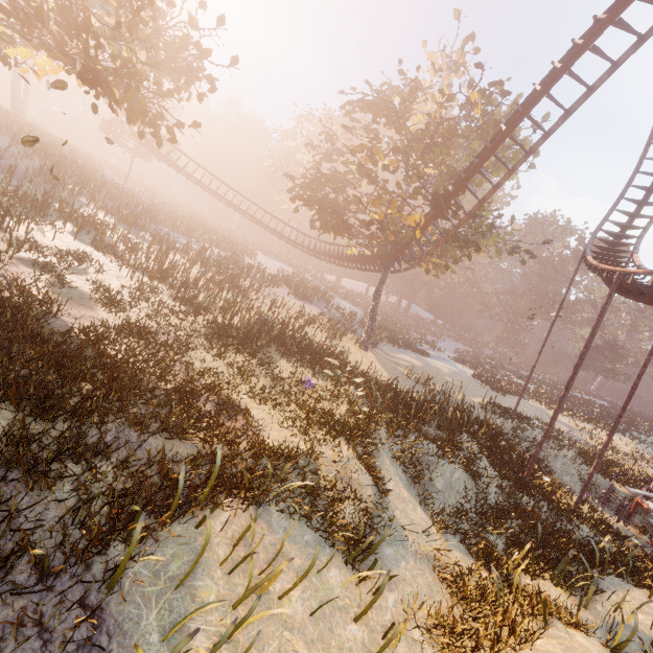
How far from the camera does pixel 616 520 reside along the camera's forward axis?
46.6ft

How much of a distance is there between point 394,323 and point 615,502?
3635 centimetres

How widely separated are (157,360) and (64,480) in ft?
15.3

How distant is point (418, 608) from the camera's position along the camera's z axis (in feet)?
23.0

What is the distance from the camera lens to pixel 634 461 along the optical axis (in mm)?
23580

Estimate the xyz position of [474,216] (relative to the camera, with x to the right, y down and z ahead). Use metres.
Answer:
(8.34, -6.16, 18.87)

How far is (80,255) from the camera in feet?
46.5

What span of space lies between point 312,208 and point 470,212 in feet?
31.6

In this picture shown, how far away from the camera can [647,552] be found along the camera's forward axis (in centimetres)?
1319

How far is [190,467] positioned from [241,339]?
8676mm

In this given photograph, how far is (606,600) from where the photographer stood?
9.39m

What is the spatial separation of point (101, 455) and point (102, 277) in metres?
10.1

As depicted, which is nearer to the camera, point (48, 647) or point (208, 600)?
point (48, 647)

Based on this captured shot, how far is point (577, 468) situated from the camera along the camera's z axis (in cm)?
1781

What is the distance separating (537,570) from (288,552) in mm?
8476

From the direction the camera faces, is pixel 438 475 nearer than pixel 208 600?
No

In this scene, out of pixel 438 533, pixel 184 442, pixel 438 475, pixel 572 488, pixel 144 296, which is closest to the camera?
pixel 184 442

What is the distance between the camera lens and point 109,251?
15937 millimetres

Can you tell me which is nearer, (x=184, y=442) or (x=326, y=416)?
(x=184, y=442)

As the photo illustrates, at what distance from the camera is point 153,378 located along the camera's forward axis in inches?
348

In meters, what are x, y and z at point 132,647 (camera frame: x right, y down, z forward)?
(-2.18, 3.59, 3.72)

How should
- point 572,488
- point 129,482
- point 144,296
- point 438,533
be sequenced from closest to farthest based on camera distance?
point 129,482, point 438,533, point 144,296, point 572,488

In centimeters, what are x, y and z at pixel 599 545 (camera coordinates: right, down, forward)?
(880, 709, 1083)
